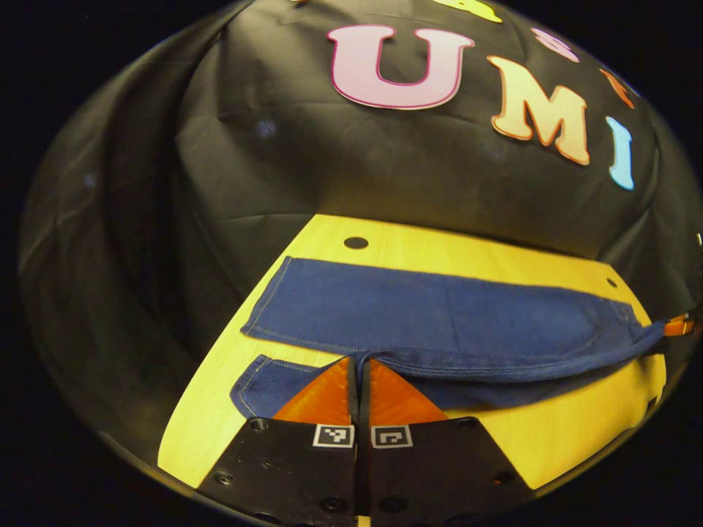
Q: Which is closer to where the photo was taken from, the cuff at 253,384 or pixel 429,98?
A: Pretty sure it's the cuff at 253,384.
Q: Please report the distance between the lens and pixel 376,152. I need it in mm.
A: The depth is 297 mm.
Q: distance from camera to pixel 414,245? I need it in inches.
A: Maybe 13.1 in.
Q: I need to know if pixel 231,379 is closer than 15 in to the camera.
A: yes
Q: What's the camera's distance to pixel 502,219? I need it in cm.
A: Around 31.7 cm.
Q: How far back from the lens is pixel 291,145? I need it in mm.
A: It's 309 mm away.
